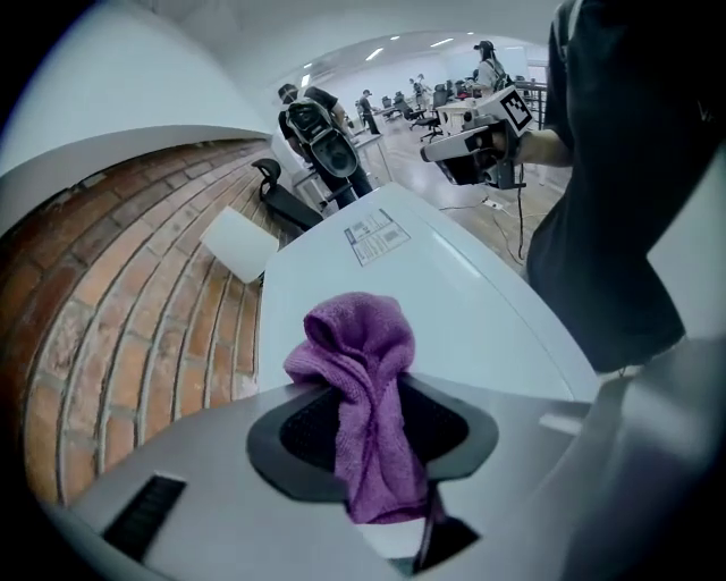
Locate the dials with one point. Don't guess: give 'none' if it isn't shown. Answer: none
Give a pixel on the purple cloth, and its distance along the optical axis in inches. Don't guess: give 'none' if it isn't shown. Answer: (364,396), 3.1 in
